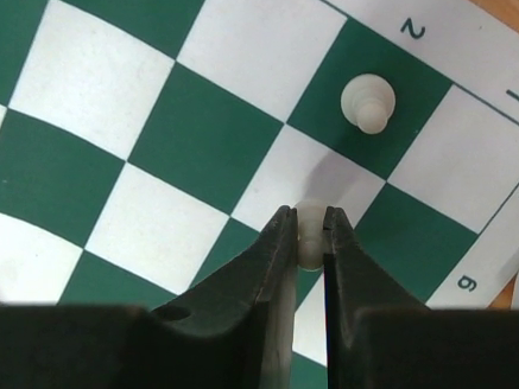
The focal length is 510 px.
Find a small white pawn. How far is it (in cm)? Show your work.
Location: (367, 96)
Edge pixels: (343, 90), (391, 114)
Apparent span = sqrt((391 - 343)**2 + (114 - 90)**2) = 54 px
Actual span ~ 1.6 cm
Depth = focal length * actual span / apparent span = 510 * 1.6 / 54 = 15.1 cm
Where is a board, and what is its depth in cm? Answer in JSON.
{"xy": [112, 27], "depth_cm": 14.6}
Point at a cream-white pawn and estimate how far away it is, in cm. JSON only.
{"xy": [310, 229], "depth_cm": 12.1}
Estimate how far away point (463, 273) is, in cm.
17.5
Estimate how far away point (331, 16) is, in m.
0.145
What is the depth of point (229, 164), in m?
0.161
